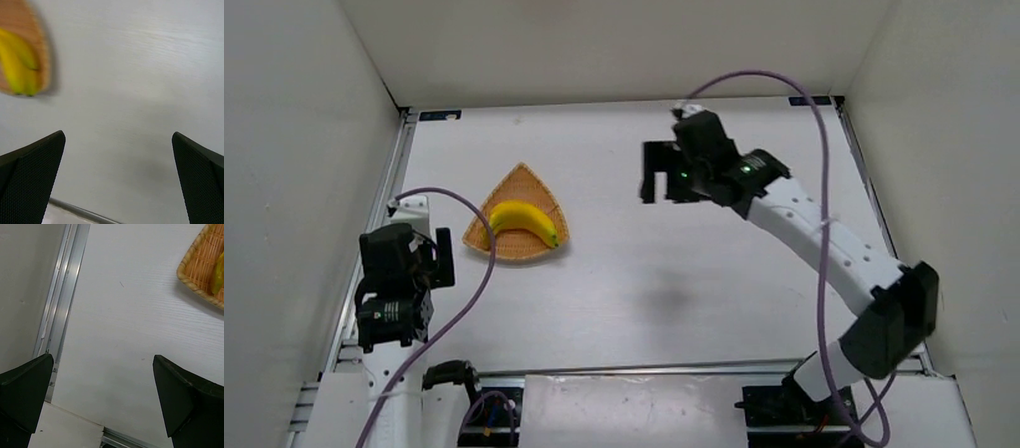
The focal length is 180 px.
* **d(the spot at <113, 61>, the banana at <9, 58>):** 18.8 cm
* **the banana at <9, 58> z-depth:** 34.0 cm
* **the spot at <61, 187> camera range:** 42.7 cm
